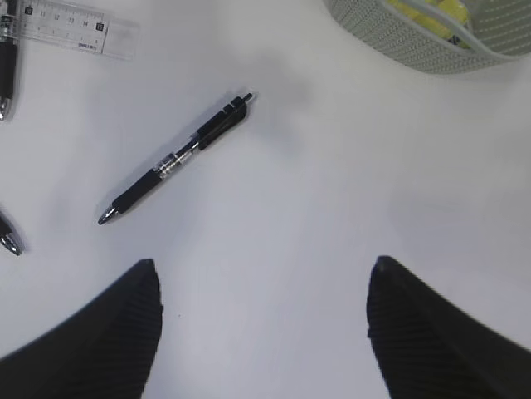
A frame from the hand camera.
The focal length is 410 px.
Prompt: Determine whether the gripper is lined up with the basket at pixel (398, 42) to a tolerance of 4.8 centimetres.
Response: No.

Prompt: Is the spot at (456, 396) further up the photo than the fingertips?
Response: No.

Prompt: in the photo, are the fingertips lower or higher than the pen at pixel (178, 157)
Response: Lower.

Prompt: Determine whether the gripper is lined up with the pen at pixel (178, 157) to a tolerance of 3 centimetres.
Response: No.

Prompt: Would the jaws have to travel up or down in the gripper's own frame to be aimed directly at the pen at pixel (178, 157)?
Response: Down.

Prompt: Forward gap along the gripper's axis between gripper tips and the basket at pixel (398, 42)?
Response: 20.9 centimetres.

